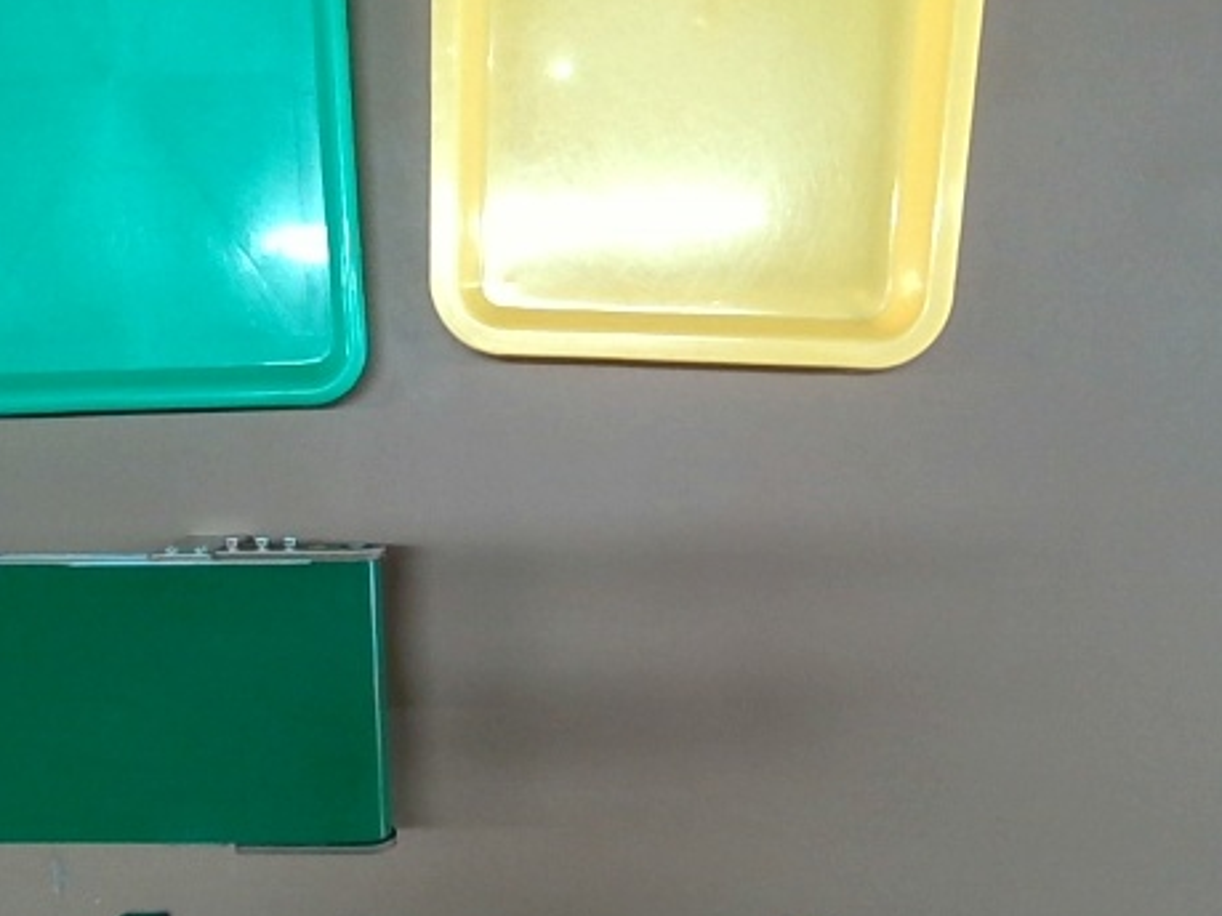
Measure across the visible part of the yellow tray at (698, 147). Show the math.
True span ≈ 26.5 cm
Opposite edges: (435, 142), (967, 149)
Span in pixels = √((967 − 435)² + (149 − 142)²) = 532 px
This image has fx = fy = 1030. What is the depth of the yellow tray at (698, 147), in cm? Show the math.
Distance from the camera = focal length × true span / span in pixels = 1030 × 26.5 / 532 = 51.3 cm
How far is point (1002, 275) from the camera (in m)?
0.538
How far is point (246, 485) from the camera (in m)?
0.565
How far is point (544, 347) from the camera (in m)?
0.531
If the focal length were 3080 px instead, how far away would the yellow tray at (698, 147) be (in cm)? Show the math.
Distance from the camera = focal length × true span / span in pixels = 3080 × 26.5 / 532 = 153.4 cm
